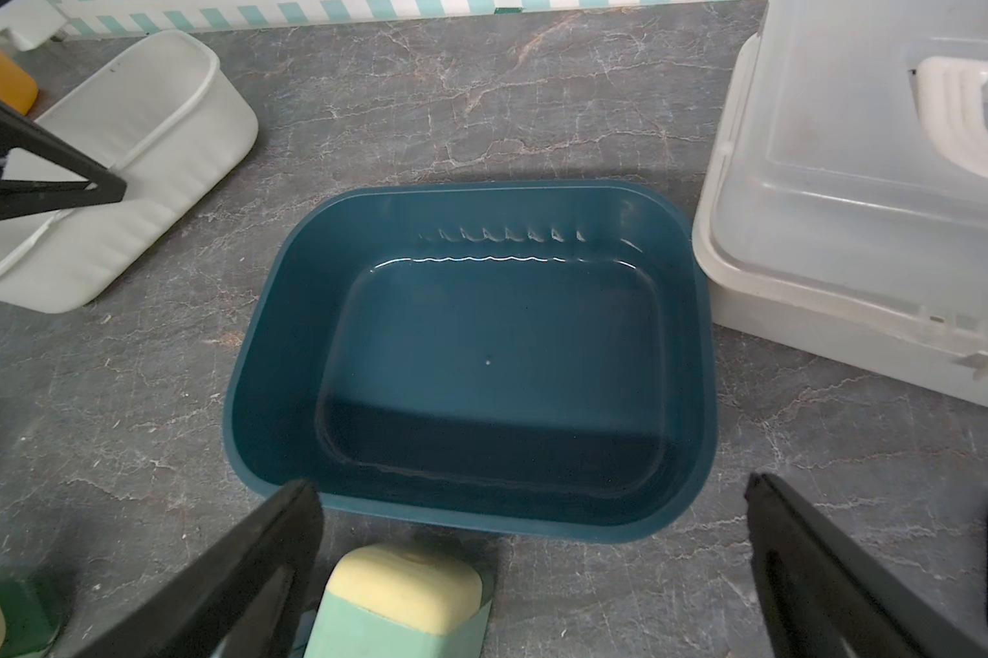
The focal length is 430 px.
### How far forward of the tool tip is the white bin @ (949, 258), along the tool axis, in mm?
Still 76 millimetres.

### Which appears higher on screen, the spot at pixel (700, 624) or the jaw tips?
In the camera image, the jaw tips appear higher than the spot at pixel (700, 624).

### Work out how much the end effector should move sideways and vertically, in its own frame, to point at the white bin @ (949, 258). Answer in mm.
Go 147 millimetres right and 22 millimetres up.

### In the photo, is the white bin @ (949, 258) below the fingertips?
No.

